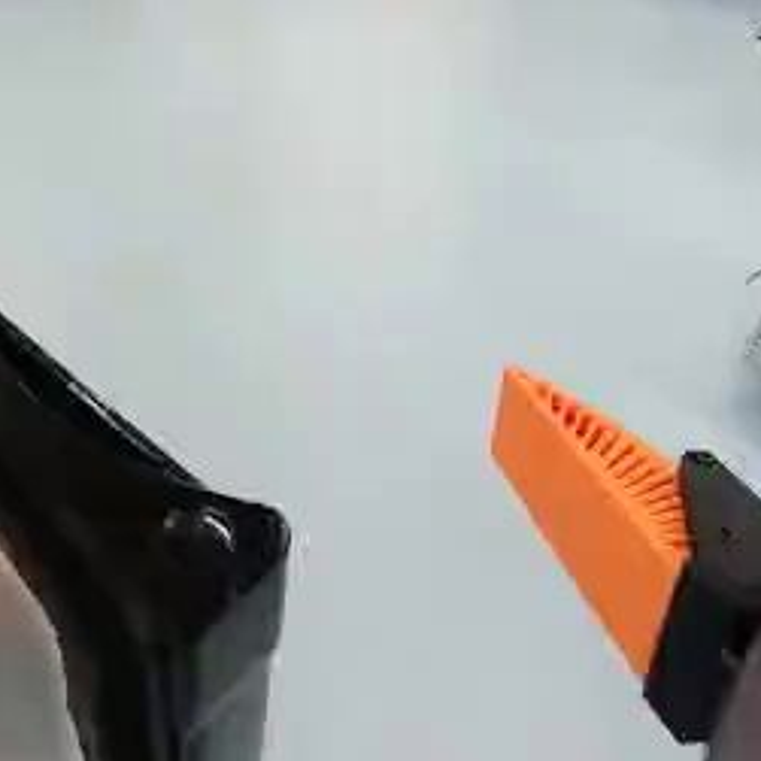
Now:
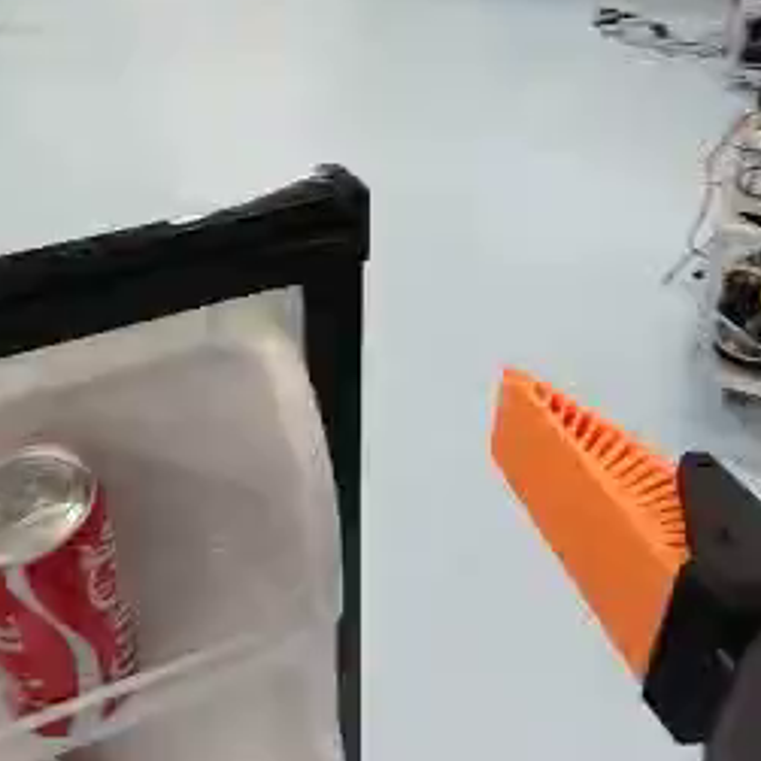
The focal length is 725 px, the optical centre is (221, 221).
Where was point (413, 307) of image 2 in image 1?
[497, 259]
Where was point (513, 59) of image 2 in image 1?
[660, 58]
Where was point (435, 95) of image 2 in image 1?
[568, 79]
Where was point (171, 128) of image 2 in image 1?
[301, 65]
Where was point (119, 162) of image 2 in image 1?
[247, 86]
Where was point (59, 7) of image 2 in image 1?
out of view
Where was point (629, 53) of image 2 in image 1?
out of view
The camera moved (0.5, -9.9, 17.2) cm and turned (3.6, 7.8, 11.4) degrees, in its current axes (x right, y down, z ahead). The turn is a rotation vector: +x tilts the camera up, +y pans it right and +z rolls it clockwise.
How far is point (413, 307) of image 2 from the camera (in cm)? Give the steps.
Match in image 1: (497, 259)
Lens distortion: small
With the camera's turn undone = (497, 259) rotated by (-3.6, -7.8, -11.4) degrees = (396, 258)
Disparity in y = 258 - 307 = -49 px
Pixels from centre = 258 - 221 = 37 px
Depth = (focal length * move down - pixels from centre * move ahead) / disparity = (725 * (-9.9) - 37 * 17.2) / (-49) = (-7177.5 - 636.4) / (-49) = -7813.9 / (-49) = 159.5 cm
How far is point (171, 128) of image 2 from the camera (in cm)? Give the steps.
Match in image 1: (301, 65)
Lens distortion: small
With the camera's turn undone = (301, 65) rotated by (-3.6, -7.8, -11.4) degrees = (175, 109)
Disparity in y = 109 - 128 = -19 px
Pixels from centre = 109 - 221 = -112 px
Depth = (focal length * move down - pixels from centre * move ahead) / disparity = (725 * (-9.9) - (-112) * 17.2) / (-19) = (-7177.5 - (-1926.4)) / (-19) = -5251.1 / (-19) = 276.4 cm
